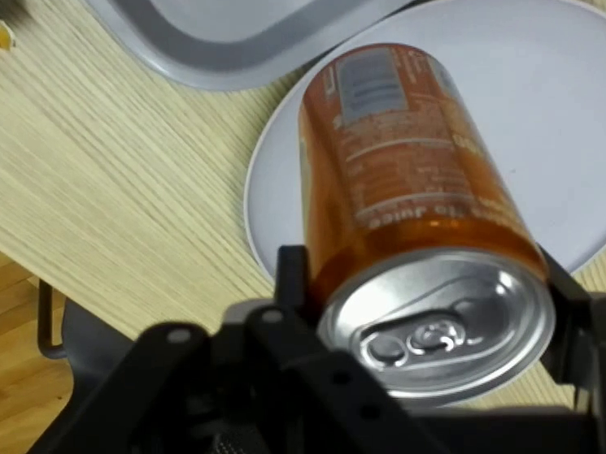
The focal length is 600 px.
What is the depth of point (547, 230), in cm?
42.3
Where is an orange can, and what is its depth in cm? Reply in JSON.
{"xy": [419, 241], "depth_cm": 11.8}
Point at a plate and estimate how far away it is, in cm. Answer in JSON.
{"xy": [549, 64], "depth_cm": 33.5}
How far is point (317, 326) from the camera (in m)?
0.13
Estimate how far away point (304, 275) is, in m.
0.14
